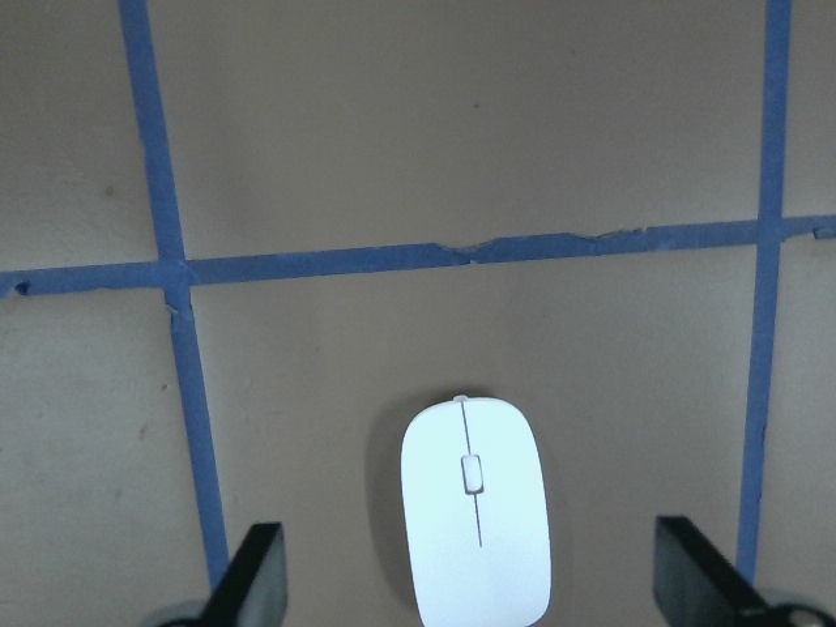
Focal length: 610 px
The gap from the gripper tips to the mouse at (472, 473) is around 3 inches.
